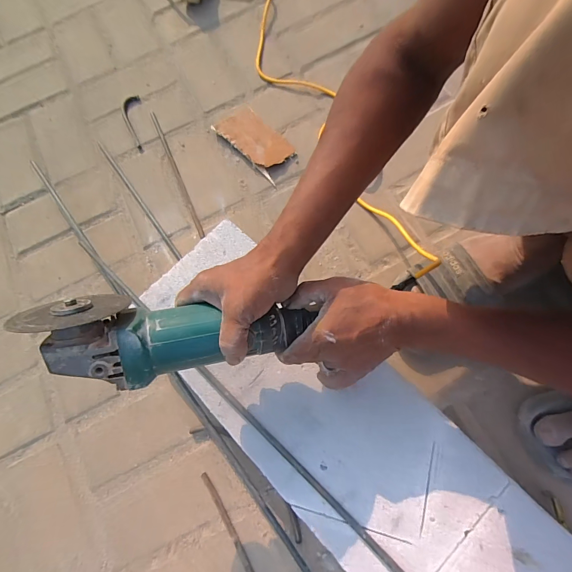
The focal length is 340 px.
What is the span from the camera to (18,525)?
0.47 m

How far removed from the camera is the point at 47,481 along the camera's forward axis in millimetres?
482

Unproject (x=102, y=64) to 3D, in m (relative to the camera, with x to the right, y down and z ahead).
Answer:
(-0.379, -0.458, 0.691)

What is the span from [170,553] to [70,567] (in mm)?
136

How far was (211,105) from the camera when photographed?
0.67 metres

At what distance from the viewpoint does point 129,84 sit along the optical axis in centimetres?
67.3

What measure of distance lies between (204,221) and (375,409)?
0.41 metres

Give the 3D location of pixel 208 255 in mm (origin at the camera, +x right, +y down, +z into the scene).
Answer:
(-113, -45, 492)

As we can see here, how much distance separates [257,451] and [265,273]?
242 mm

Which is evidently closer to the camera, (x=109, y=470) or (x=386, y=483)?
(x=386, y=483)

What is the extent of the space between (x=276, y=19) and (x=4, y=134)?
59.3cm

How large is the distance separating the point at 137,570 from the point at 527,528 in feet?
1.58

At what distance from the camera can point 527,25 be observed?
0.14 metres

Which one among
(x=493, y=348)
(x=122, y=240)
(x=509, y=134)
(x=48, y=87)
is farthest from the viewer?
(x=48, y=87)

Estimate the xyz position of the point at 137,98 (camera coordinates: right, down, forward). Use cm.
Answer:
(-29.7, -37.5, 67.1)

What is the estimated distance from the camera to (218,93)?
0.67 metres

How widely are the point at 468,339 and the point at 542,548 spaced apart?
262 mm

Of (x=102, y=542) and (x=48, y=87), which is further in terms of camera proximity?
(x=48, y=87)

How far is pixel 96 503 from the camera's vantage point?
18.57 inches

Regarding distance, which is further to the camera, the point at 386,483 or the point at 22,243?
the point at 22,243

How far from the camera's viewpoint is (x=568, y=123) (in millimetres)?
136

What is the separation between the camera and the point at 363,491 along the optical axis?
1.280 ft

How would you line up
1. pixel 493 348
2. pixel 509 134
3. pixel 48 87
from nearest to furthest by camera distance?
pixel 509 134
pixel 493 348
pixel 48 87
